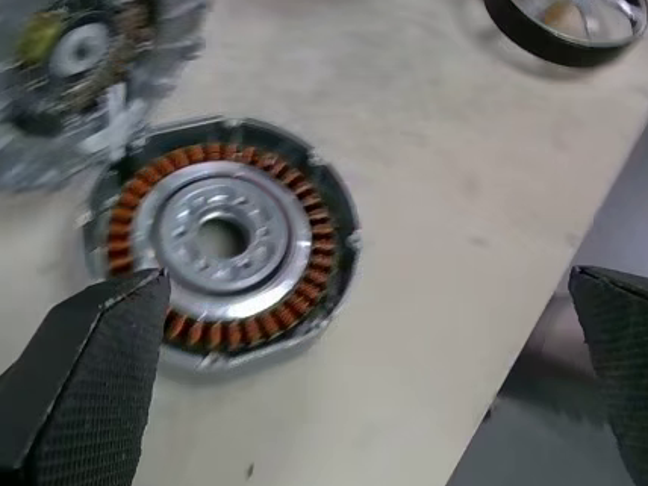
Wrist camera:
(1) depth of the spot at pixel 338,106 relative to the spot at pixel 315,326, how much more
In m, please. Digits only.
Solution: 0.064
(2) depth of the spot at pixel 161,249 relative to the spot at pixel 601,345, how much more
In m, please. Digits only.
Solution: 0.098
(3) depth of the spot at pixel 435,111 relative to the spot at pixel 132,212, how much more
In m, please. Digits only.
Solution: 0.080
